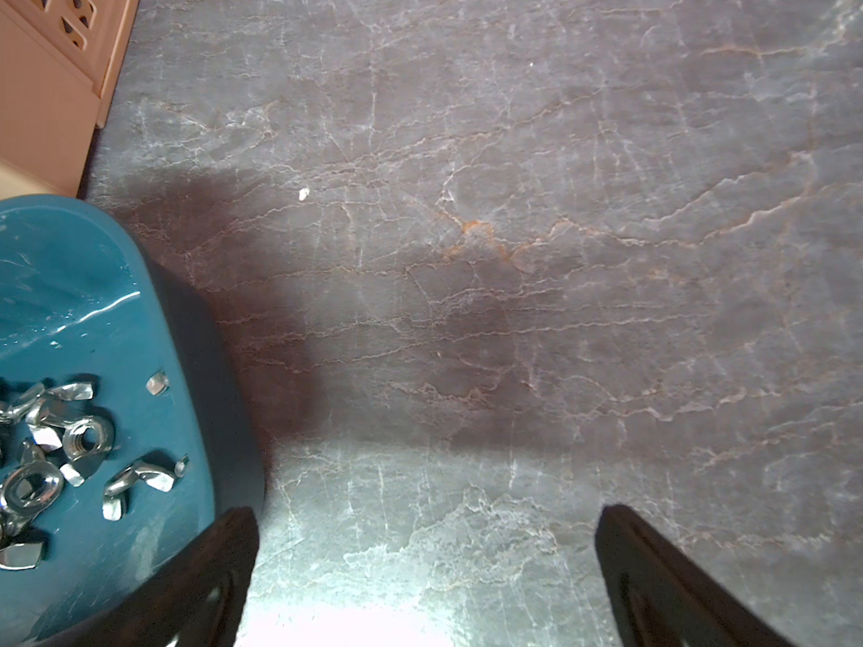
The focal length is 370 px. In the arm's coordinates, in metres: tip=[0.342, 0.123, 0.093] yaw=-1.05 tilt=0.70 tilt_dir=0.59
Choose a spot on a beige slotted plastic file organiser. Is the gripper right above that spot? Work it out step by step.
Beige slotted plastic file organiser: at (9, 64)
Where the gripper would land: (433, 478)
Offset right in the image ≈ -0.190 m
Offset up in the image ≈ 0.169 m
Image right, in the arm's axes = (cos(yaw), sin(yaw)) = (cos(-1.05), sin(-1.05)) = (0.498, -0.867)
Image up, in the arm's axes = (-sin(yaw), cos(yaw)) = (0.867, 0.498)
Move = offset right * image right + offset up * image up = -0.190 * (0.498, -0.867) + 0.169 * (0.867, 0.498) = (0.052, 0.249) m
Target = tip + move = (0.342, 0.123) + (0.052, 0.249) = (0.394, 0.372) m
Distance to move = sqrt(0.052^2 + 0.249^2) = 0.254 m
Lined up (within 0.02 m)? 0.254 >= 0.02, so no
